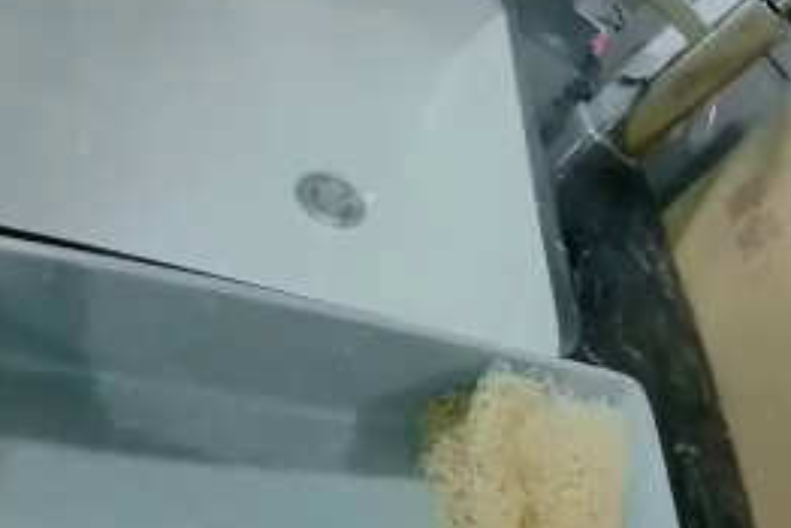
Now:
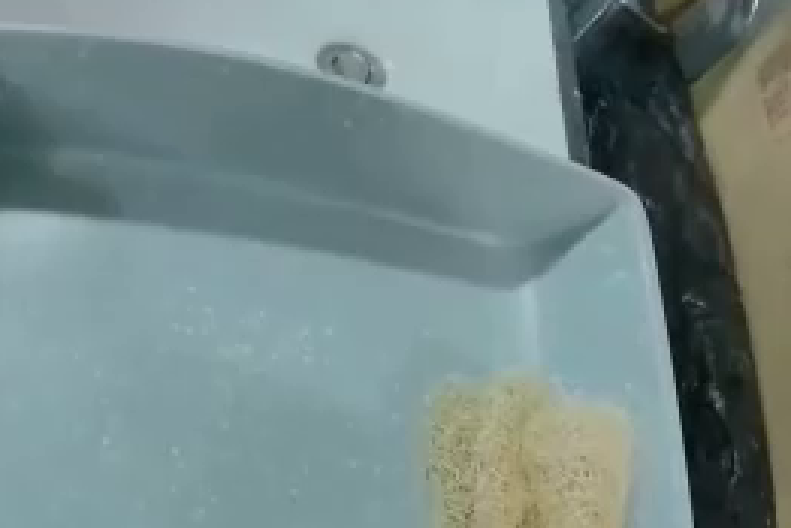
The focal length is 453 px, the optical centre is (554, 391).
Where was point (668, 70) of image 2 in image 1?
[644, 207]
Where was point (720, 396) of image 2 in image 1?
out of view
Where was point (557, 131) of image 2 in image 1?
[544, 286]
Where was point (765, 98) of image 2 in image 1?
[737, 231]
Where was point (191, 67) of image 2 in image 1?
[173, 304]
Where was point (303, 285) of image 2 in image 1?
[307, 515]
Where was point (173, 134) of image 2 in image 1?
[157, 364]
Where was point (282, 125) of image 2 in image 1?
[277, 358]
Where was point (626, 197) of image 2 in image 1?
[628, 389]
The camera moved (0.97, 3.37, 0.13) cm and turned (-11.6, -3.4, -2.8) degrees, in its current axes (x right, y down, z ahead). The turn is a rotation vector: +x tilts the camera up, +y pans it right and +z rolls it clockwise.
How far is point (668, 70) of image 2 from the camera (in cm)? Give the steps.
Match in image 1: (644, 207)
Lens distortion: too large to triangulate
Estimated depth ≈ 28.0 cm
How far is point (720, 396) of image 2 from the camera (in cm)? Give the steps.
Match in image 1: out of view, so can't triangulate
Estimated depth ≈ 21.6 cm
